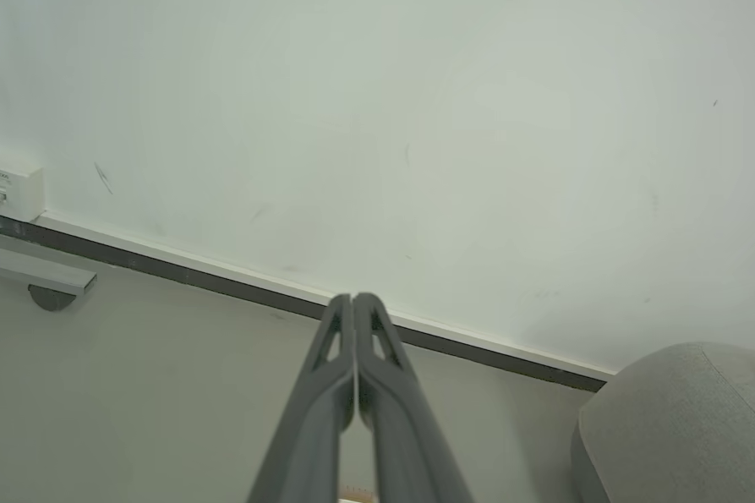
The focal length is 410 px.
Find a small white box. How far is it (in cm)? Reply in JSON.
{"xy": [11, 180], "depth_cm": 64.1}
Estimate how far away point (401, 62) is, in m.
0.576
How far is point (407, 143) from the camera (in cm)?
63.7
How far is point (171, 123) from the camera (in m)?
0.632
